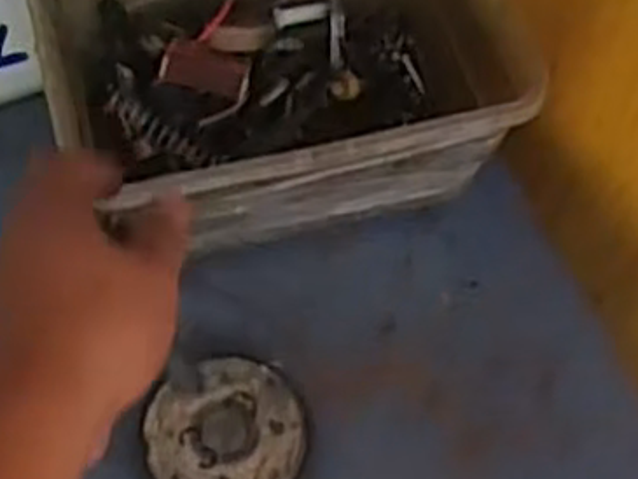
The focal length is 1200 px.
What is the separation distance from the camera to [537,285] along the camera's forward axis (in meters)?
0.76

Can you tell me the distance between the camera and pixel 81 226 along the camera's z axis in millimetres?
471

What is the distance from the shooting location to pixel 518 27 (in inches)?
26.28

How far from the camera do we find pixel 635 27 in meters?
0.71

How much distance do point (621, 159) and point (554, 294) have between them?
0.10 meters

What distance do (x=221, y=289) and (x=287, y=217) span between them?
6.8cm

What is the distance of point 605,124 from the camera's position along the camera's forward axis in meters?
0.78

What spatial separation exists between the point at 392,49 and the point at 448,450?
274 mm

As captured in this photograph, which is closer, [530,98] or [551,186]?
[530,98]

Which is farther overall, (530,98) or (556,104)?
(556,104)

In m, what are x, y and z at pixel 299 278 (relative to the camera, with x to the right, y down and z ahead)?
(-0.012, 0.024, 0.746)

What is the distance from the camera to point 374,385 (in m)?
0.68

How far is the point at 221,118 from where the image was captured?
72.7 cm

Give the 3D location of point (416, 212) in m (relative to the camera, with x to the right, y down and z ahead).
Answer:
(0.061, -0.017, 0.748)

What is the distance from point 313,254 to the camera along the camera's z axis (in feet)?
2.45

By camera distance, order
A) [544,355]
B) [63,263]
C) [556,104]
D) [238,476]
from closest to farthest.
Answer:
[63,263] → [238,476] → [544,355] → [556,104]

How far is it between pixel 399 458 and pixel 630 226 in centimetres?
26.8

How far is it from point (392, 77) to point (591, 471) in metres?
0.28

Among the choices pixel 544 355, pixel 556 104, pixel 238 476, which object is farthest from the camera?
pixel 556 104

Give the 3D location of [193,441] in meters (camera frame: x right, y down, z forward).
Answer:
(-0.069, 0.110, 0.659)

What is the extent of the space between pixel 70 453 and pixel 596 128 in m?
0.50

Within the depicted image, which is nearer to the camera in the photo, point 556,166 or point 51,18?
point 51,18

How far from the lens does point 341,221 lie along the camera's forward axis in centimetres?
73.7
